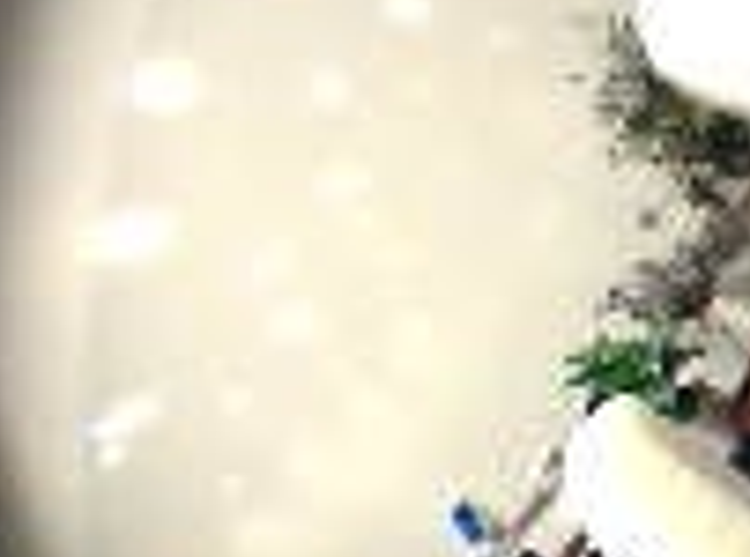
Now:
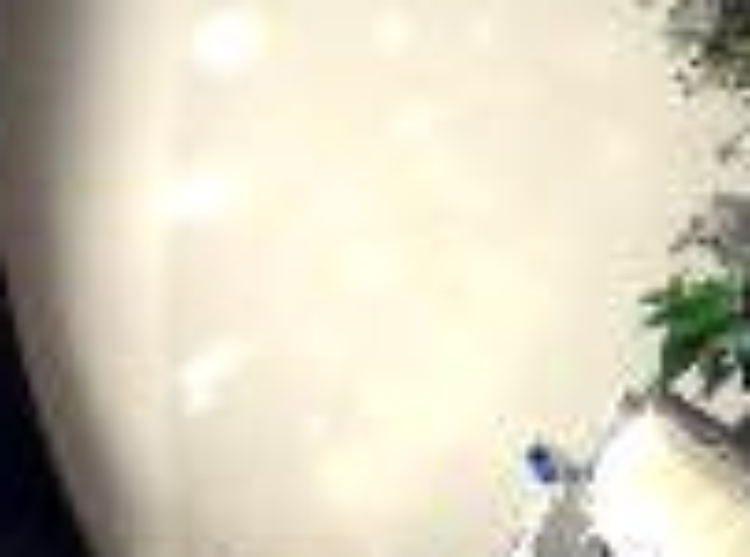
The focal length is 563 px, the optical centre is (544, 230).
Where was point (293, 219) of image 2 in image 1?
[221, 271]
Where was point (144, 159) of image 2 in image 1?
[73, 201]
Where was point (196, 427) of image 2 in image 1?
[115, 480]
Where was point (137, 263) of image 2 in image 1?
[58, 307]
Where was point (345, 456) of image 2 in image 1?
[266, 516]
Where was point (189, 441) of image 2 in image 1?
[107, 496]
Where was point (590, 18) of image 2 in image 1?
[524, 87]
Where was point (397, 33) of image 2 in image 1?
[336, 92]
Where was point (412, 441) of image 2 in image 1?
[335, 502]
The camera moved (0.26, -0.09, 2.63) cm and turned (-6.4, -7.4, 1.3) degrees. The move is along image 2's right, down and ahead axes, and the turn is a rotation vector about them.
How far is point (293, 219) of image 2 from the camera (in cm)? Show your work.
In image 1: (221, 271)
Lens distortion: too large to triangulate
Estimated depth ≈ 119.9 cm
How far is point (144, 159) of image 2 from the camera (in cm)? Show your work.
In image 1: (73, 201)
Lens distortion: too large to triangulate
Estimated depth ≈ 150.5 cm
